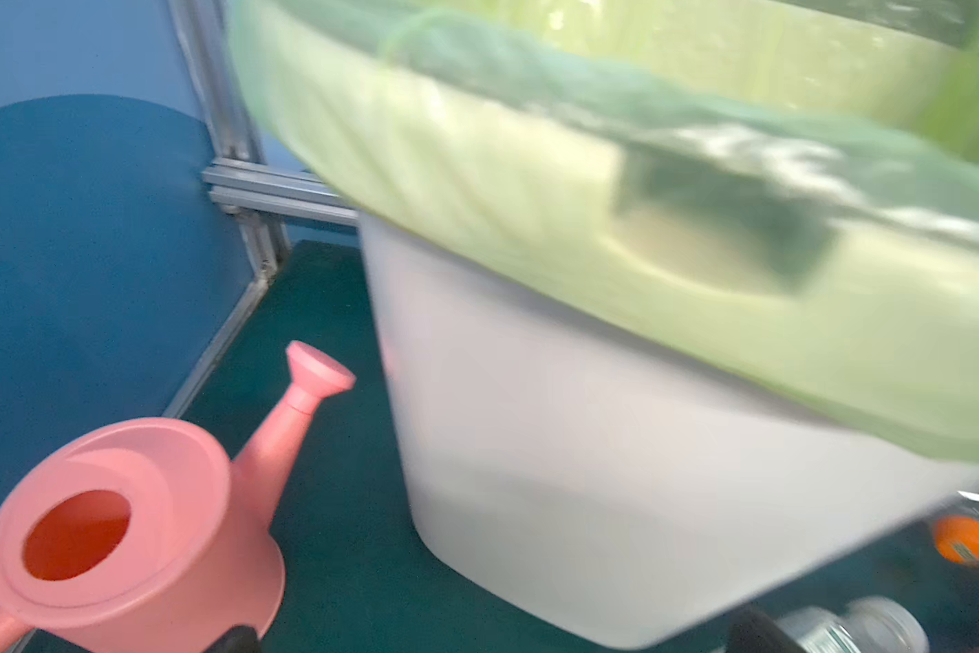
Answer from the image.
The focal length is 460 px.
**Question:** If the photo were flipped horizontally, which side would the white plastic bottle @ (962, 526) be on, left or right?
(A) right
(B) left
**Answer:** B

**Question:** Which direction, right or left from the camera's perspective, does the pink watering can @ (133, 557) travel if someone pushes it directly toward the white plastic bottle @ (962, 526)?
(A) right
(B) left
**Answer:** A

